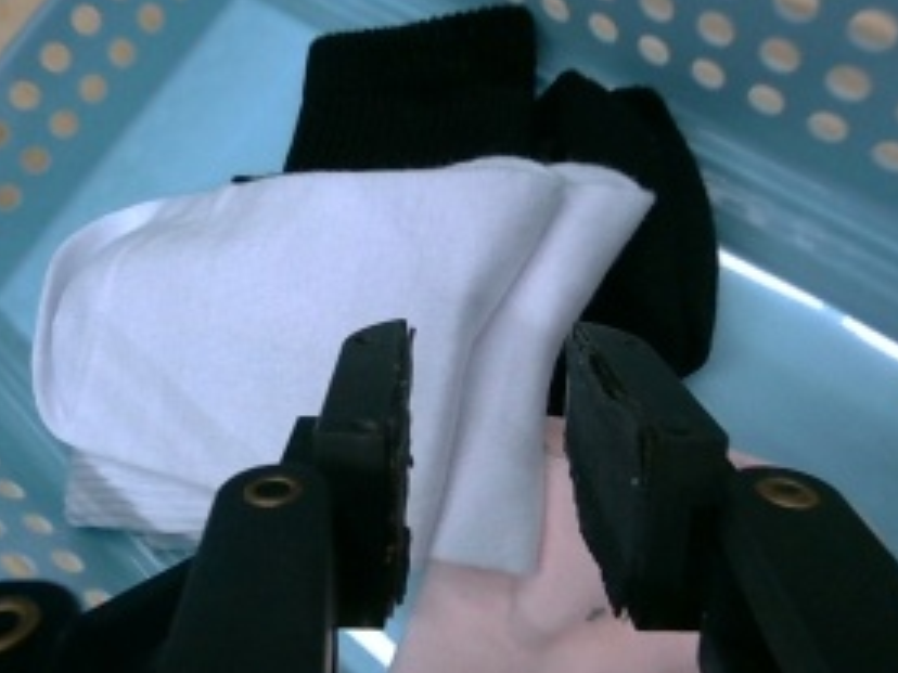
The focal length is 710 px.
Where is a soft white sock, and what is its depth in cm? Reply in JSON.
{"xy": [492, 499], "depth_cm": 14.4}
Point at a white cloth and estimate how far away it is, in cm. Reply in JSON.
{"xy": [216, 287], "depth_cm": 17.5}
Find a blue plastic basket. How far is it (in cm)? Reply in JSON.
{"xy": [886, 82], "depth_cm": 13.7}
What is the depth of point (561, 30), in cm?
19.2
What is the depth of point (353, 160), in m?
0.195
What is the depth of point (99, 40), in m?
0.221
